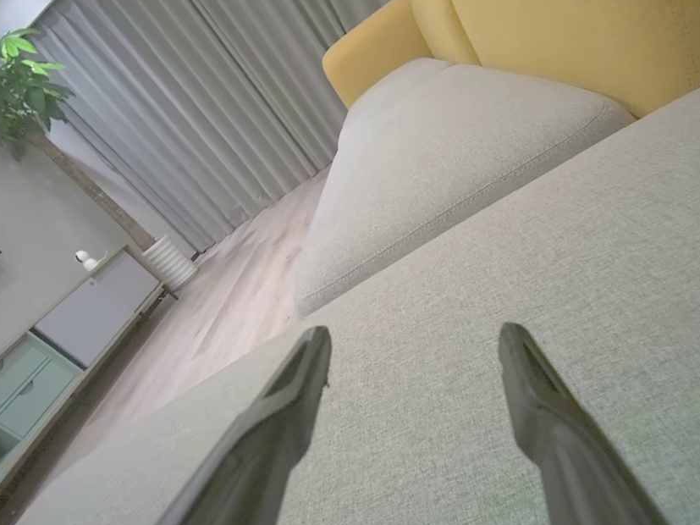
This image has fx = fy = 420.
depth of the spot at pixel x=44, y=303 I'd say 2.68 meters.
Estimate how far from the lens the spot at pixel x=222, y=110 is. 3.66 meters from the camera.
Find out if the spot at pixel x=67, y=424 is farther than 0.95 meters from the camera Yep
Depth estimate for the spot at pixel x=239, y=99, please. The camera is 3.61 meters from the spot at pixel x=239, y=99.
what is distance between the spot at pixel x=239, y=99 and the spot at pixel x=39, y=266 Approximately 1.86 meters.
